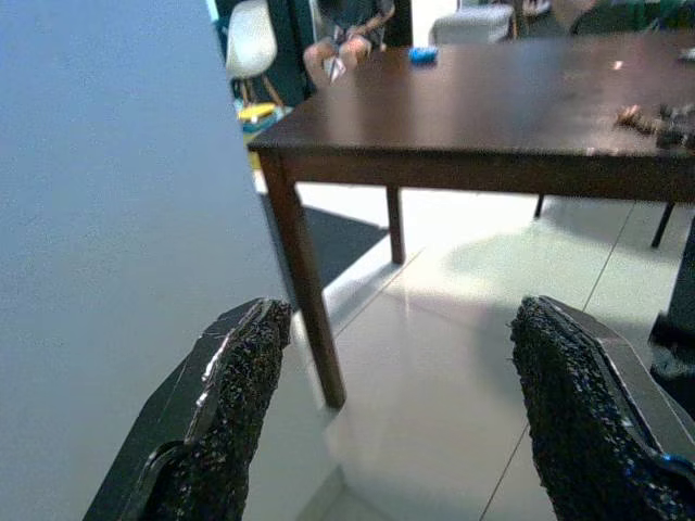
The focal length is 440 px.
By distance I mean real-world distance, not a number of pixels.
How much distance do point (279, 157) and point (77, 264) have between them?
367 mm

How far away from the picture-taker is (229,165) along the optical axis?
1.598 feet

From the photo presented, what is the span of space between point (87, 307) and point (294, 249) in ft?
1.334

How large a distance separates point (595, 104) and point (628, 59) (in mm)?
344

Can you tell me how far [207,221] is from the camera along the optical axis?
0.483 metres

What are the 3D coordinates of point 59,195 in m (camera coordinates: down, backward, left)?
(-0.052, -0.359, 0.239)

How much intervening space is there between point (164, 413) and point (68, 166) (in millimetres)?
366

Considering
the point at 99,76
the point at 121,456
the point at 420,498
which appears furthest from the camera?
the point at 420,498

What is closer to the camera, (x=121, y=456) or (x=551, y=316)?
(x=121, y=456)

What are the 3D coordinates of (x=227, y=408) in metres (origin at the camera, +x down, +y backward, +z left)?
(0.026, -0.076, 0.021)

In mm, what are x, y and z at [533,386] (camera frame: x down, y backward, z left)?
(27, -92, -38)

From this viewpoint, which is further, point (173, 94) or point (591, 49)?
point (591, 49)

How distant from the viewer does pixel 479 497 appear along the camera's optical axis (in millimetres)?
864

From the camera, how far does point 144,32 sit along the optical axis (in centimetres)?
38.0

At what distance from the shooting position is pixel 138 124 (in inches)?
15.60

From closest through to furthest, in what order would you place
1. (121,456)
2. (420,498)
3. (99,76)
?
(121,456)
(99,76)
(420,498)

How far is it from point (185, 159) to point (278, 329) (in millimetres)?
386

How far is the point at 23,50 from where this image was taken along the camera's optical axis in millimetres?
318

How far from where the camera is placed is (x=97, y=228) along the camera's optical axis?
0.390 meters

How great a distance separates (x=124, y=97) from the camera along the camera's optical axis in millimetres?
380

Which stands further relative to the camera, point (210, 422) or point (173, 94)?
point (173, 94)

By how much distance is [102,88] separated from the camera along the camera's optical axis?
365 mm

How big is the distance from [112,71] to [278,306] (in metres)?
0.354
